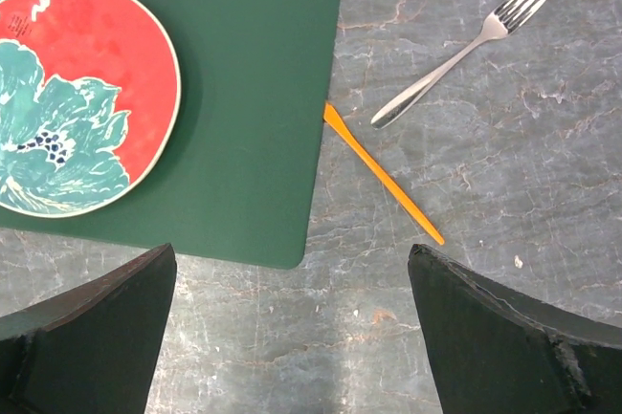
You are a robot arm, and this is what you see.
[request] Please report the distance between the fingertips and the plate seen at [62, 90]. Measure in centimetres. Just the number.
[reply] 33.5
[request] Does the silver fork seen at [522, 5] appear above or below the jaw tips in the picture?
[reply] above
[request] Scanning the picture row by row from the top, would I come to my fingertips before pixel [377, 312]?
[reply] yes
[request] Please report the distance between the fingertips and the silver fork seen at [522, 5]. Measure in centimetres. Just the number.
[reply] 36.3
